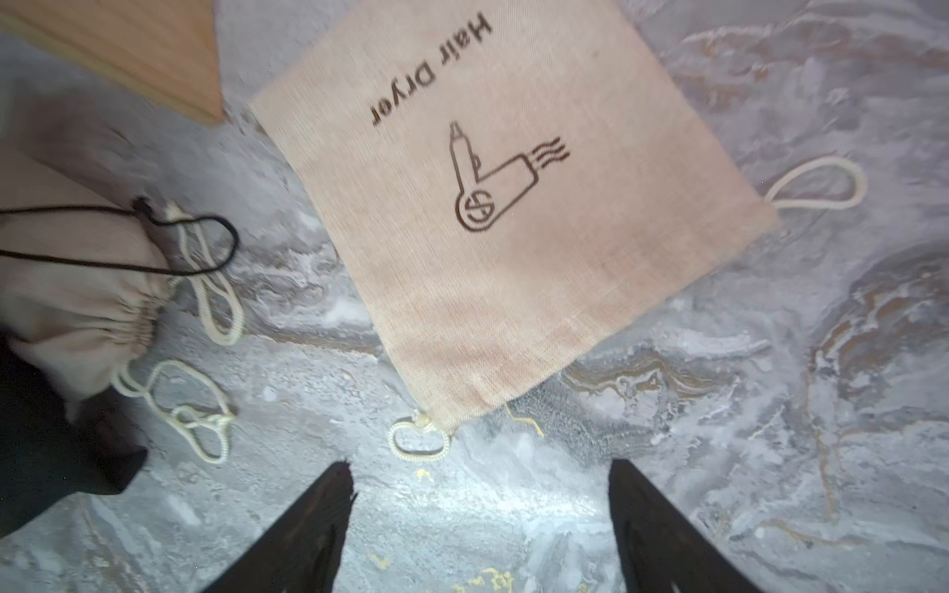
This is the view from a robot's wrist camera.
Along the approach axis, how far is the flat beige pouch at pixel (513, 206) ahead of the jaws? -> 13.4 cm
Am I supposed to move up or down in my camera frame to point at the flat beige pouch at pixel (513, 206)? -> up
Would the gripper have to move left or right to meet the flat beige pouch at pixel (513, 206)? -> right
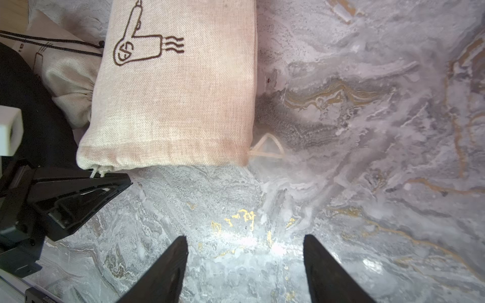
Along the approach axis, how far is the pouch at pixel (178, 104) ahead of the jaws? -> 8.4 cm
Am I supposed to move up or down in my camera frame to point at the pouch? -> up
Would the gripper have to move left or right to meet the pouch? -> left
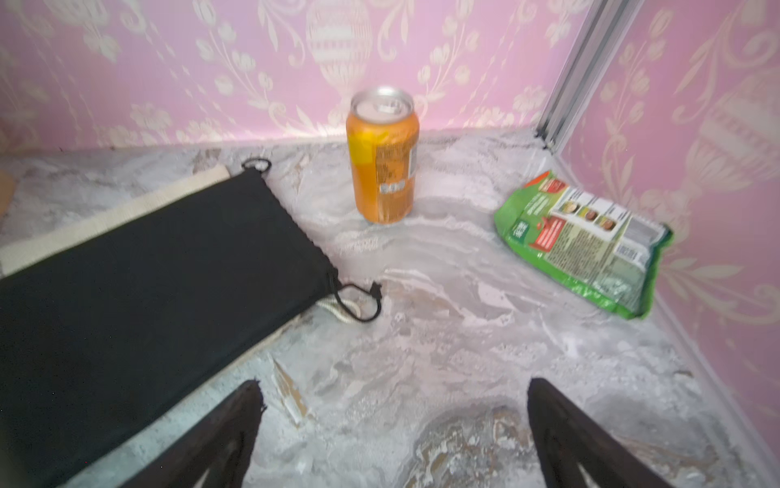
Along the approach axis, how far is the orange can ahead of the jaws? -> 17.2 cm
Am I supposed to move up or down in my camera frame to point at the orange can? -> up
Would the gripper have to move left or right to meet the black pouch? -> left
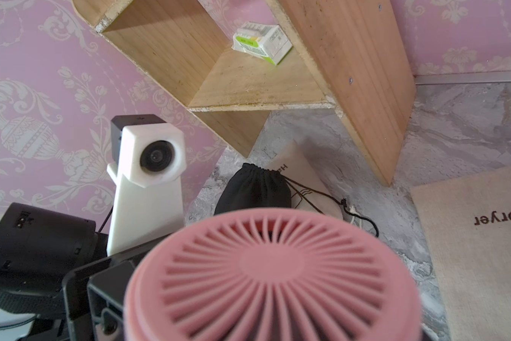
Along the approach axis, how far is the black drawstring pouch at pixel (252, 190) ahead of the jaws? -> 28.4 cm
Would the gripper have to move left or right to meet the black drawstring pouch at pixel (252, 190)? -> left
